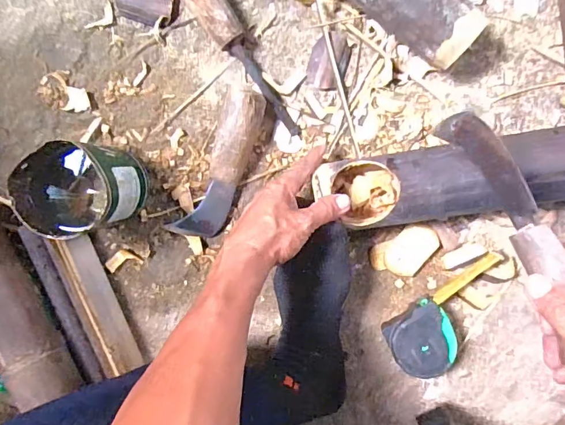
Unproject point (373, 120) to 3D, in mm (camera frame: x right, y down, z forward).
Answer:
(111, -111, 530)

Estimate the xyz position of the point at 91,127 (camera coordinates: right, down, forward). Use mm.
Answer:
(-237, -106, 546)

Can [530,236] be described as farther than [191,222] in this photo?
No

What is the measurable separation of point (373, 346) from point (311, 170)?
240 mm

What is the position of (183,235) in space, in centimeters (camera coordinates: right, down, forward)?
(-12.5, 3.0, 55.6)

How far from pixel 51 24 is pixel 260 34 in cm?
25.6

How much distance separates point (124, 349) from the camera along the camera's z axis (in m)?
0.543

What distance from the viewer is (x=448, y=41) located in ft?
1.482

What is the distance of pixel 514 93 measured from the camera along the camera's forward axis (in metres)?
0.518

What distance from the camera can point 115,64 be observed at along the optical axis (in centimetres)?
53.7

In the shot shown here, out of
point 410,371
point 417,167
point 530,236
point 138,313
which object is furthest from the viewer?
point 138,313

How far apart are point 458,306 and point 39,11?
2.059 ft

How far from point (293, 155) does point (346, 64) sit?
125 millimetres

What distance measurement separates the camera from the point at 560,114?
0.517 meters

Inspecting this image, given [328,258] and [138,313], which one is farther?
[138,313]

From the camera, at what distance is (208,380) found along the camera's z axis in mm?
306

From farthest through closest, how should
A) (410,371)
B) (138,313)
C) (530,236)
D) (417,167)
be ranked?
1. (138,313)
2. (410,371)
3. (417,167)
4. (530,236)

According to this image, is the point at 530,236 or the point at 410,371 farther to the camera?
the point at 410,371

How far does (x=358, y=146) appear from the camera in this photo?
1.755ft

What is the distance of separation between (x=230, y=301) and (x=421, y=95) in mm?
340

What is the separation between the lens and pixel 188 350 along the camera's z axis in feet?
1.049

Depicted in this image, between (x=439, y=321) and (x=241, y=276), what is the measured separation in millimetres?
265

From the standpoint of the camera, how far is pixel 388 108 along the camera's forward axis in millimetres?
527
